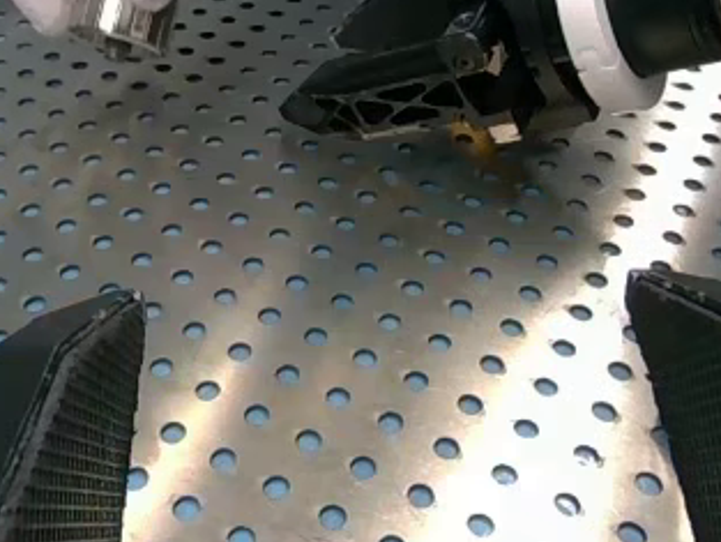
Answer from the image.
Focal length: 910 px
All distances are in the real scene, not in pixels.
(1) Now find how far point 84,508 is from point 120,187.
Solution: approximately 22.5 centimeters
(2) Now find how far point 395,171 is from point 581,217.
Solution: approximately 6.2 centimeters
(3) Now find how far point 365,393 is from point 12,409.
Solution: approximately 16.4 centimeters
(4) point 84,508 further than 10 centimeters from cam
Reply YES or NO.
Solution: NO
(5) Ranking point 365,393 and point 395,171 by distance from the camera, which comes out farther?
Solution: point 395,171
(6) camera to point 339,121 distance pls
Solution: approximately 30.8 centimeters
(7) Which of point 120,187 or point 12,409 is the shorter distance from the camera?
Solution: point 12,409
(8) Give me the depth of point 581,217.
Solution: approximately 28.7 centimeters
